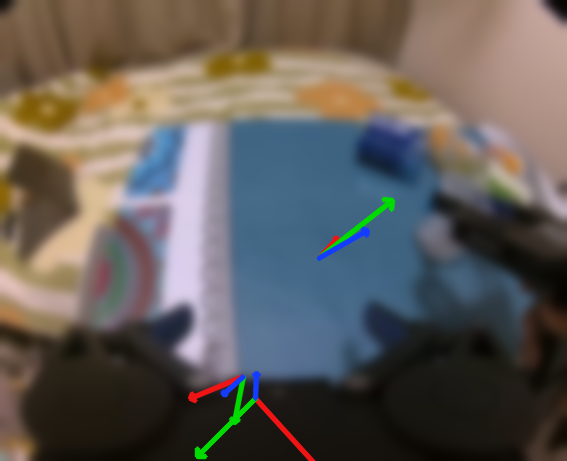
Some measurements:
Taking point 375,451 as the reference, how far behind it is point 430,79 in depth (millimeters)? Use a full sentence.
Along the optical axis, point 430,79 lies beyond point 375,451 by 918 millimetres.
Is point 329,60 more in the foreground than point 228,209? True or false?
False
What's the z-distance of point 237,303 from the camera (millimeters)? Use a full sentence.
Point 237,303 appears at a camera distance of 218 millimetres.
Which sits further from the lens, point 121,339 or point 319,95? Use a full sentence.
Of the pair point 319,95 and point 121,339, the one farther out is point 319,95.
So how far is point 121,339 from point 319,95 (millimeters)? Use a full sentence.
The Euclidean distance from point 121,339 to point 319,95 measures 885 millimetres.
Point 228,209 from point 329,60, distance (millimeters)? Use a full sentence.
Point 228,209 and point 329,60 sit about 1055 millimetres from each other.
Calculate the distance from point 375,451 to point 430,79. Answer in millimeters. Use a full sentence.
The actual distance between point 375,451 and point 430,79 is close to 1455 millimetres.
